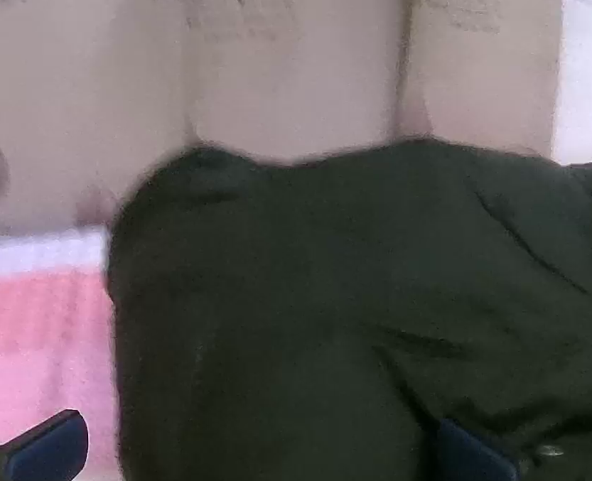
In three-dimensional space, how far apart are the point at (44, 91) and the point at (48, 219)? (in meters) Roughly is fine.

Roughly 0.16m in a straight line.

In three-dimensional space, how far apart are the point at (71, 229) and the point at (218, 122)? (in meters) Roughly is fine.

Roughly 0.22m in a straight line.

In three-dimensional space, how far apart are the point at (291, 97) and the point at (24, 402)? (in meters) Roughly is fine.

Roughly 0.42m in a straight line.

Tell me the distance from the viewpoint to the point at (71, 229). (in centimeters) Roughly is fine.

Close to 60cm.

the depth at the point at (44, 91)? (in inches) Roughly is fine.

Approximately 21in.

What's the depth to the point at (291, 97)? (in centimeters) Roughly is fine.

The camera is 58cm from the point at (291, 97).

